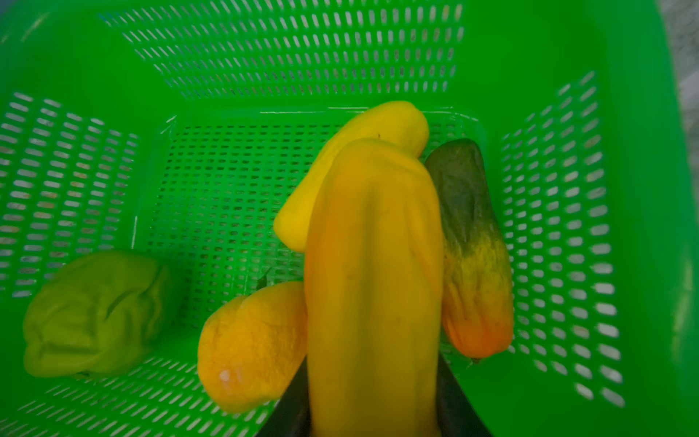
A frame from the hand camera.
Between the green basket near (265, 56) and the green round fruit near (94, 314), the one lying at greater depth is the green basket.
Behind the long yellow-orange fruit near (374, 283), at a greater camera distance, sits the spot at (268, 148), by 15cm.
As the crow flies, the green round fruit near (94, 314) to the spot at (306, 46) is 20cm.
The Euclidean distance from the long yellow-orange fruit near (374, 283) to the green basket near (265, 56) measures 19cm.
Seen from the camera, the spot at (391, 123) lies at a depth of 15cm.
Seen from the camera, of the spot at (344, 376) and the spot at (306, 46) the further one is the spot at (306, 46).
